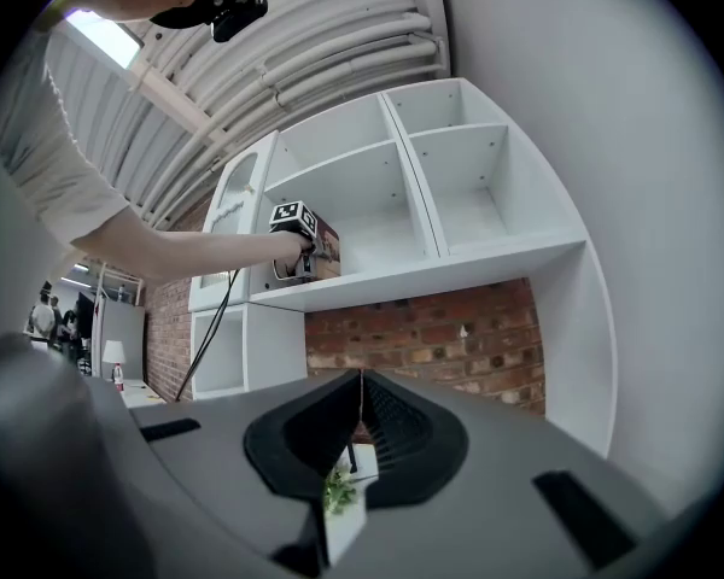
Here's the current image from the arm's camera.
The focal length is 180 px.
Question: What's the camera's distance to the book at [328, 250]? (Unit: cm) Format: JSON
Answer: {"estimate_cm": 53.1}

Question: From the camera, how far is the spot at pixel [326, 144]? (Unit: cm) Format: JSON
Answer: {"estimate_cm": 59.4}

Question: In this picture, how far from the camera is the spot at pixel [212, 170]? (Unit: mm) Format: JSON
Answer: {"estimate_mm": 1122}

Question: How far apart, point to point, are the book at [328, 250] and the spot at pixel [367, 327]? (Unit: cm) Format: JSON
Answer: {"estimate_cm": 27.2}

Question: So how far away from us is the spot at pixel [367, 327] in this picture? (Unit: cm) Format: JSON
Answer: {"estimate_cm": 58.2}

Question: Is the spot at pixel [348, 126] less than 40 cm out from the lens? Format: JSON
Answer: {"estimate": false}

